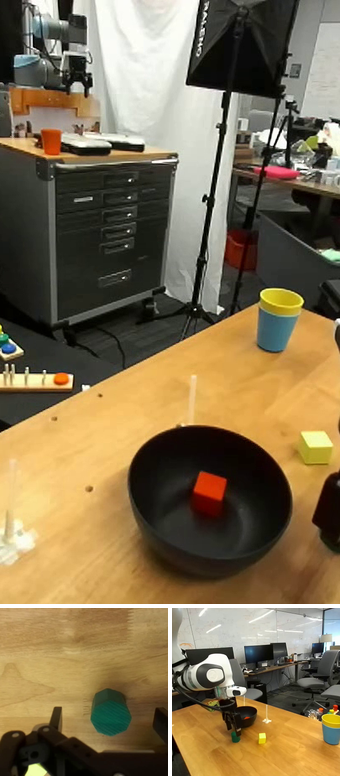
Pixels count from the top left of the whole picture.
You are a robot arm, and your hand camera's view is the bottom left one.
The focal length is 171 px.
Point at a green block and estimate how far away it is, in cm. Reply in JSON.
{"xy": [111, 718], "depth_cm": 16.6}
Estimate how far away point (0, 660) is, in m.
0.203
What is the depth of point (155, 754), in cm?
9.5
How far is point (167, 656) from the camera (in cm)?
17.6
